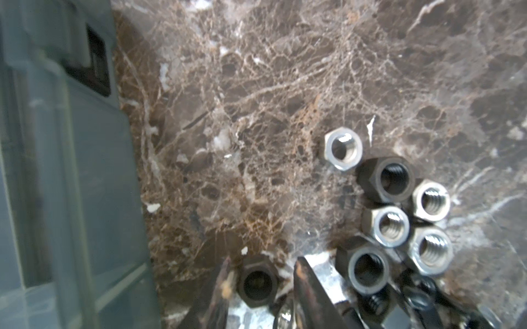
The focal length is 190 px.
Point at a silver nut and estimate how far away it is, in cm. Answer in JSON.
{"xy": [385, 221], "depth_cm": 11.0}
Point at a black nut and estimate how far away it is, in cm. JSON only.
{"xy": [385, 175], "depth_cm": 10.7}
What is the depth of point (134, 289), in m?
0.081
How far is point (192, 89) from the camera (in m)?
0.109
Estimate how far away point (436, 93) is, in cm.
11.8
